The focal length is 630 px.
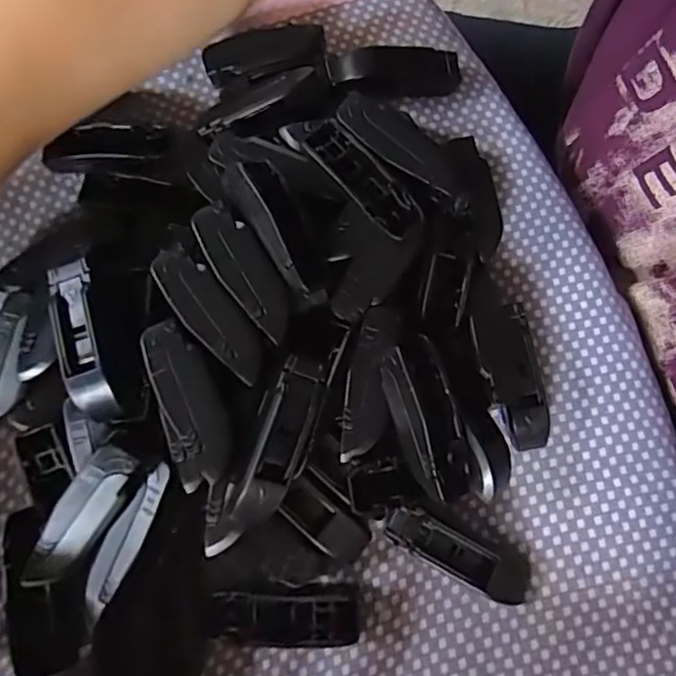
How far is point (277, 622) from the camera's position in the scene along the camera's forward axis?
0.247 m

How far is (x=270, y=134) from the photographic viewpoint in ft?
0.864

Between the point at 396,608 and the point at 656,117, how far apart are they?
0.214 meters

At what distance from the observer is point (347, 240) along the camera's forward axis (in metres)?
0.241

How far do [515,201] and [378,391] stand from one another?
0.108m

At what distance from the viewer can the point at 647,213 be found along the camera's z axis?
266 mm

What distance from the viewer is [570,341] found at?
26.2cm

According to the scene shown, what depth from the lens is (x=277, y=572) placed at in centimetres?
24.3

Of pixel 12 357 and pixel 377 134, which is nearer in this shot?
pixel 377 134

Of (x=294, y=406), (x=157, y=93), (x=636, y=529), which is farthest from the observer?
(x=157, y=93)

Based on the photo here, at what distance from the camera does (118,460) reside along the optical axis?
0.228 meters

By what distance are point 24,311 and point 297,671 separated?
0.546 feet

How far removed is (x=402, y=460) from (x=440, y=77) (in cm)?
16.5

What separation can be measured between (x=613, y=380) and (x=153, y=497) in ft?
0.591

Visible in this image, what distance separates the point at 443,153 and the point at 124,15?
134mm

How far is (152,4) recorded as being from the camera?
237 mm

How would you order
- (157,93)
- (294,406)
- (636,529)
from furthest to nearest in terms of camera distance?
(157,93) > (636,529) > (294,406)

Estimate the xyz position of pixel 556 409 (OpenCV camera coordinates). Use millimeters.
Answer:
(89, 27, 259)

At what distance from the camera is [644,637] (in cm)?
24.6

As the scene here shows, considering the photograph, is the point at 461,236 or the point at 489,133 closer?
the point at 461,236

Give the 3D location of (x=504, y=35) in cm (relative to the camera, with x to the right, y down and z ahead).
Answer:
(15.3, -27.9, 53.7)

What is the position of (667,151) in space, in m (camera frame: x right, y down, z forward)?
(0.135, -0.076, 0.239)

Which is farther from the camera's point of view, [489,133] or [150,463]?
[489,133]
